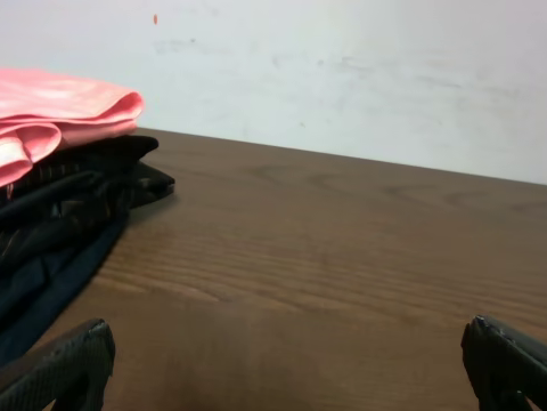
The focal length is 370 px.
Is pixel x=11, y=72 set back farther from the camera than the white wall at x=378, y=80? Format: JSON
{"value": false}
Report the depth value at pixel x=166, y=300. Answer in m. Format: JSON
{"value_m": 0.31}
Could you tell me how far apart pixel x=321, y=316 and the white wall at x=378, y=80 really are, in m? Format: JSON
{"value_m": 0.39}
